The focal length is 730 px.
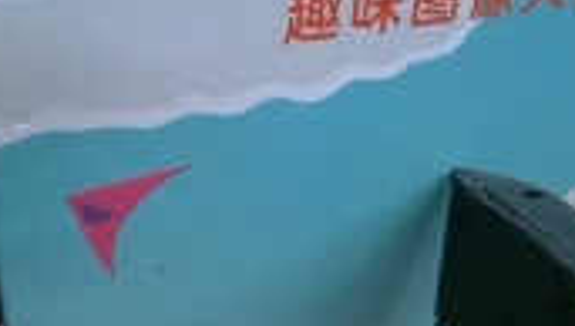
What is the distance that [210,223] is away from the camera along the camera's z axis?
0.086 metres

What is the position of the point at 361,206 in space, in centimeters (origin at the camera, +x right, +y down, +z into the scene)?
(0.9, 0.6, 9.7)

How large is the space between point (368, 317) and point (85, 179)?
49 mm

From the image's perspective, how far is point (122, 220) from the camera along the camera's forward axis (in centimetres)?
8.0

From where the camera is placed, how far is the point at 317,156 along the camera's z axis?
89 millimetres

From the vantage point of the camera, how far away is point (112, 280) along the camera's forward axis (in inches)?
3.28

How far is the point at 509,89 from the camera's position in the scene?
0.328 ft

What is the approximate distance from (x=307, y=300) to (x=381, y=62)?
3.3 cm

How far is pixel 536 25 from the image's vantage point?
0.097m

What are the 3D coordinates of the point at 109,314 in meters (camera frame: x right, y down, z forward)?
(-0.021, 0.018, 0.085)

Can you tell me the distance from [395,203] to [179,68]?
0.038 m

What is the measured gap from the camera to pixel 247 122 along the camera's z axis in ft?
0.269

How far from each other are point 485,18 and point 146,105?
0.142 feet

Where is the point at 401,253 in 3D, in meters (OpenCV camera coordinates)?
(0.015, 0.013, 0.104)

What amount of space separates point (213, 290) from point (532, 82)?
0.049 meters

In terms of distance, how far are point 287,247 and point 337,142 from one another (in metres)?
0.015

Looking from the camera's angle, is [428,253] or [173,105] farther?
[428,253]

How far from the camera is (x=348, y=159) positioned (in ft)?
0.301

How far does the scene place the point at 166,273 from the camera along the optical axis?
0.087m
